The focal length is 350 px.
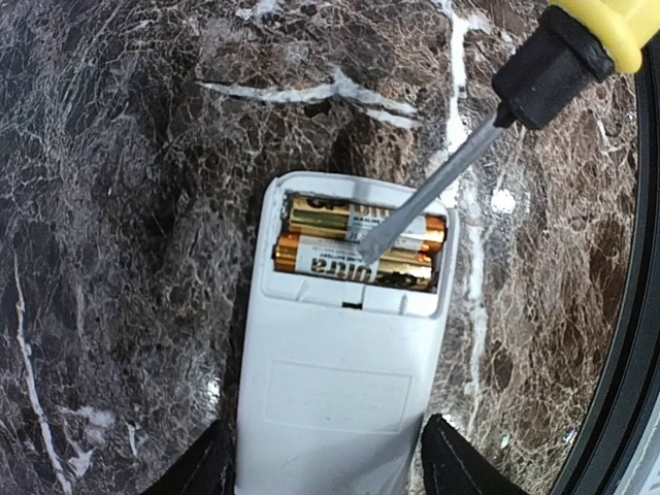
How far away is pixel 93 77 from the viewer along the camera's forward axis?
10.2 centimetres

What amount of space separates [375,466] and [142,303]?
87 millimetres

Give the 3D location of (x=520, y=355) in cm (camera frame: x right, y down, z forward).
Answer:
(7.1, 3.8, 10.9)

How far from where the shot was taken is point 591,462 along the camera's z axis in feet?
0.37

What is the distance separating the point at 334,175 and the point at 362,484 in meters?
0.09

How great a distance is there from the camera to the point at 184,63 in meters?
0.10

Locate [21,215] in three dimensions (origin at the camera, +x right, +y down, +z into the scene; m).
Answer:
(-0.114, -0.013, 0.101)

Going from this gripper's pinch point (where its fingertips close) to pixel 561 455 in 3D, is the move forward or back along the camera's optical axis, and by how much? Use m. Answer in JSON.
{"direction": "forward", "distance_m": 0.019}

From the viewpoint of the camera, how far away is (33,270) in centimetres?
10.1

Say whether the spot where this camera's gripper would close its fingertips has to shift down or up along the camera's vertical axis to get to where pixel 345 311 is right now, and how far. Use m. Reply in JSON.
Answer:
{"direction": "up", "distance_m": 0.038}

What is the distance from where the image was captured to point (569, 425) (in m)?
0.11

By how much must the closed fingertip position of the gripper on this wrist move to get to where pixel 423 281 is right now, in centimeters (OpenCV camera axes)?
(2.5, -4.5, 0.0)

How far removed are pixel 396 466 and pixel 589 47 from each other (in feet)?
0.35

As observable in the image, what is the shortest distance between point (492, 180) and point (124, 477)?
17.5 centimetres

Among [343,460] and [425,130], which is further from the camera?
[425,130]

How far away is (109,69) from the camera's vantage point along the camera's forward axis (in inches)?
4.01

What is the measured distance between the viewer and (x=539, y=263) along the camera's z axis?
0.358ft

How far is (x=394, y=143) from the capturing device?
10.6cm

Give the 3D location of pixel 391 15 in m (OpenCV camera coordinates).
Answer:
(0.025, -0.083, 0.106)

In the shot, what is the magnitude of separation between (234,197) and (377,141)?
47mm

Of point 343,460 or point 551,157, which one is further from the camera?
point 551,157

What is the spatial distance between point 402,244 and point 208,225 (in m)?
0.06

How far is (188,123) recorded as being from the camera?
0.340 feet

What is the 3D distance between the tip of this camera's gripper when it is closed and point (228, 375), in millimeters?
37
